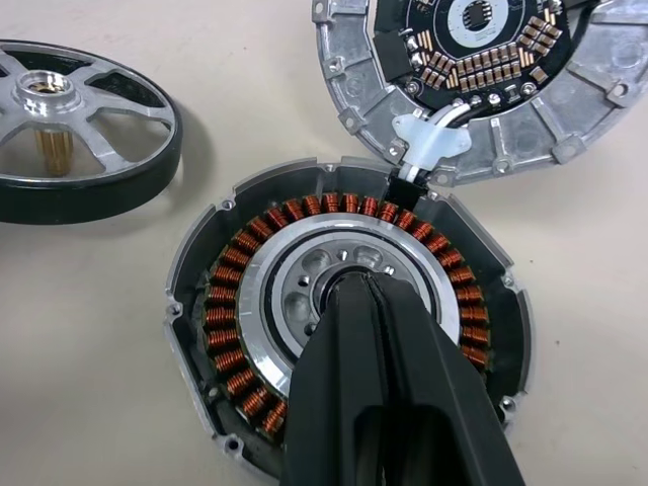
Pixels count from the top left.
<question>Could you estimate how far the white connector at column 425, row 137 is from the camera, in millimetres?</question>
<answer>It's roughly 122mm from the lens.</answer>
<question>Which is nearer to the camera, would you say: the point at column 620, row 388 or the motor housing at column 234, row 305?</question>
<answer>That would be the motor housing at column 234, row 305.</answer>
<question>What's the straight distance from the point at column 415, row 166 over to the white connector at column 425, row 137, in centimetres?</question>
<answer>It comes to 0.9cm.</answer>
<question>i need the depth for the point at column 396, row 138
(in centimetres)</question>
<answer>I'd estimate 12.7cm.</answer>
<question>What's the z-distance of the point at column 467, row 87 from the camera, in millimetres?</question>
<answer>About 117mm.</answer>
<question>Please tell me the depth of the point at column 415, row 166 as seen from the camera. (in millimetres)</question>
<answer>About 126mm from the camera.</answer>
